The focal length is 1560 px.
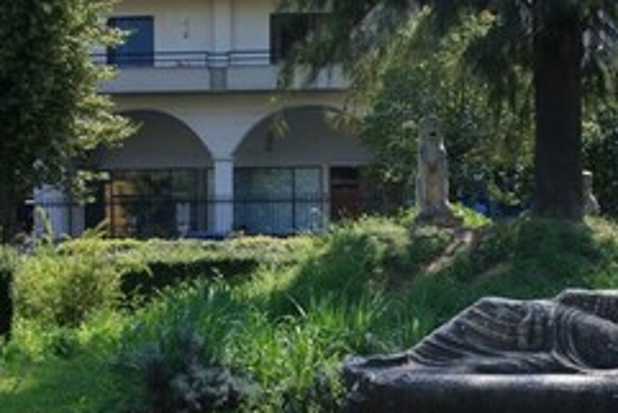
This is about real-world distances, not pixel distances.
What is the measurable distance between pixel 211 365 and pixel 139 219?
3539 cm

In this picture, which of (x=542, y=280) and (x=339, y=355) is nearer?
(x=339, y=355)

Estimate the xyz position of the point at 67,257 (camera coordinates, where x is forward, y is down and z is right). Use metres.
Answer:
(17.57, 0.58, -2.71)

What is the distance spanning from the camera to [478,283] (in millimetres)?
15077

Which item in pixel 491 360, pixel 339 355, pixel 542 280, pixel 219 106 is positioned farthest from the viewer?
pixel 219 106

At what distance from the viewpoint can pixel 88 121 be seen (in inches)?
1098

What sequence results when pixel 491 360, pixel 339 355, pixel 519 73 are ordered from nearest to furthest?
1. pixel 491 360
2. pixel 339 355
3. pixel 519 73

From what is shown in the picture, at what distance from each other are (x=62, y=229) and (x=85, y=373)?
104ft

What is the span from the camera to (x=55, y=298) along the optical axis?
56.8 ft

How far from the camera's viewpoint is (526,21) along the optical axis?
16.6 meters

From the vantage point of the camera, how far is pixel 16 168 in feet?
85.5

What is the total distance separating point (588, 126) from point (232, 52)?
40.9ft

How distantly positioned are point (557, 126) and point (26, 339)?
248 inches

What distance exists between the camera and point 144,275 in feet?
61.8

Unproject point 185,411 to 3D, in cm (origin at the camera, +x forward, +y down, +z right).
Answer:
(1128, 149, -90)

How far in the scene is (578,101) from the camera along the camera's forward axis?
17.5 metres

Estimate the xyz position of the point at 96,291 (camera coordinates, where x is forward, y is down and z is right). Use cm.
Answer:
(1754, 95, -239)

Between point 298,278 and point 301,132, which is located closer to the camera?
point 298,278

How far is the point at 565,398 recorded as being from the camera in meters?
8.63

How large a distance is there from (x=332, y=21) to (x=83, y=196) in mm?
15896

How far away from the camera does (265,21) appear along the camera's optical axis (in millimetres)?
44884

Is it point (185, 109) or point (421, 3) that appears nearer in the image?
point (421, 3)

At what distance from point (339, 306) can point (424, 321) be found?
2.39ft
